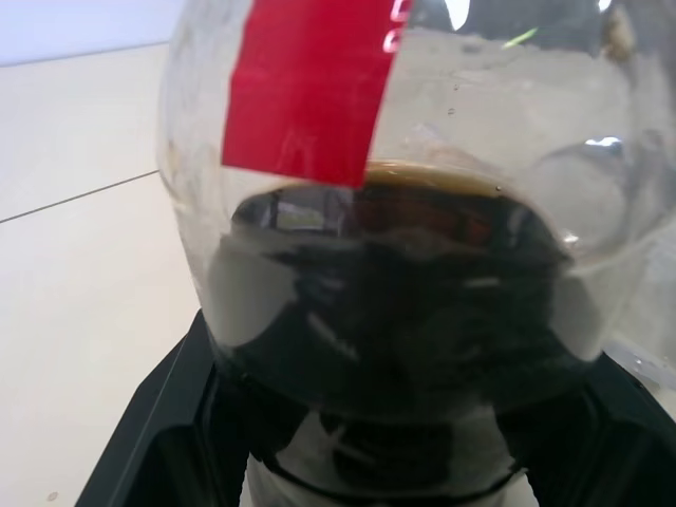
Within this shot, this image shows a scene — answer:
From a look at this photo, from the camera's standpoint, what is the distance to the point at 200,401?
0.203 feet

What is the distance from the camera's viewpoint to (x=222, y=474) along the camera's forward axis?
0.066 metres

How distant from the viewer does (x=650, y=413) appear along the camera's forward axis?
6.4cm

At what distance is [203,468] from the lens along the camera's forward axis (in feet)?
0.207

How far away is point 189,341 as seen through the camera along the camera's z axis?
7.3 cm

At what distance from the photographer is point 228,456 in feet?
0.223

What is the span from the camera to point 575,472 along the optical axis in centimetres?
6.6

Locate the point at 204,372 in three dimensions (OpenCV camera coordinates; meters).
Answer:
(-0.021, 0.019, 0.066)

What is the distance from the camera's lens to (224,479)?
0.067 meters

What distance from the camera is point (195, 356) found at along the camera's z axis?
70mm

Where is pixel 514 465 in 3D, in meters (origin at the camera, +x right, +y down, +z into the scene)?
(0.031, 0.037, 0.072)
